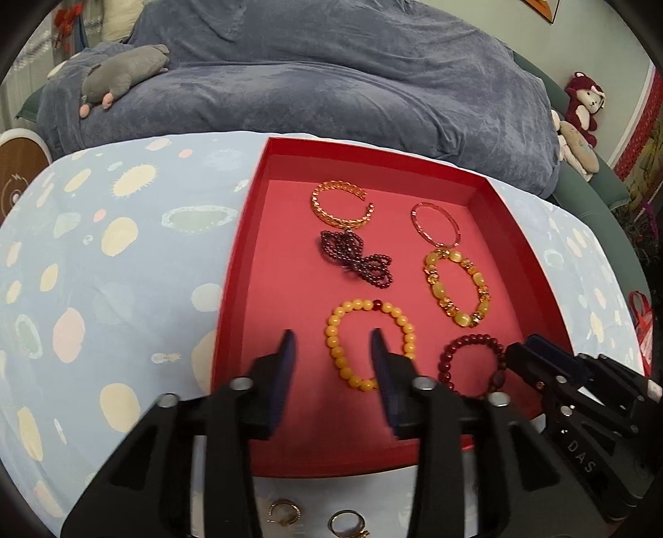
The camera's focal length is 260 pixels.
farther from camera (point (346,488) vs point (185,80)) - Point (185,80)
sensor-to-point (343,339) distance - 16.1 cm
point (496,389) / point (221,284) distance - 21.8 cm
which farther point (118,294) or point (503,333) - Point (503,333)
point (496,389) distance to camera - 14.6 cm
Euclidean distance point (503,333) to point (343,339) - 14.4 cm
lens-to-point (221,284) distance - 16.9 cm
